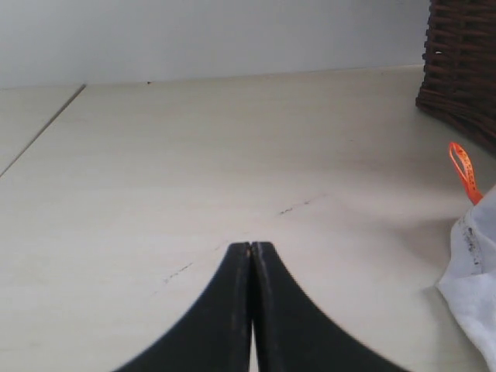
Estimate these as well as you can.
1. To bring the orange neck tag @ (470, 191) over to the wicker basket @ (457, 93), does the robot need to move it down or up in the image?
Up.
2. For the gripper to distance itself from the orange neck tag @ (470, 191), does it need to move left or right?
Left.
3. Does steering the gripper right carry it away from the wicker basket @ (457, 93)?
No.
